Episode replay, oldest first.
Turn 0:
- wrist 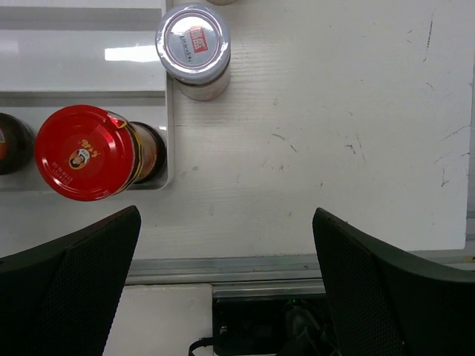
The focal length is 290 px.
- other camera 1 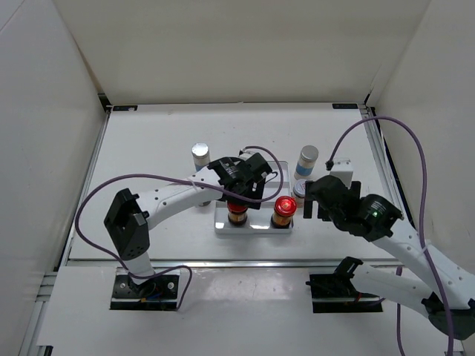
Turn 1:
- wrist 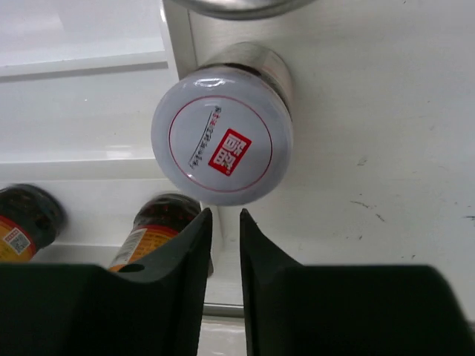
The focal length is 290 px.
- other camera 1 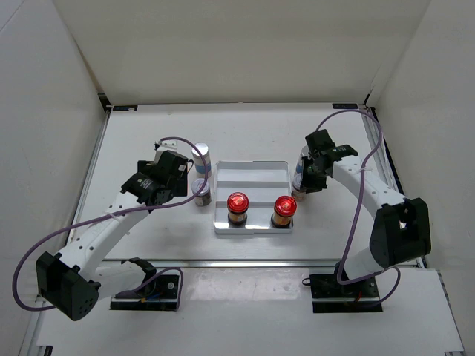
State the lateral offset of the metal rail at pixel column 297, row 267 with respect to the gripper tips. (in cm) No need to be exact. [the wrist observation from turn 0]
right 8

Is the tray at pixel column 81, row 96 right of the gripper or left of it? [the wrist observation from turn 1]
left

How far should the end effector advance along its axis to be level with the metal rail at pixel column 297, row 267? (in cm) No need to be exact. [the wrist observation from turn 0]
6

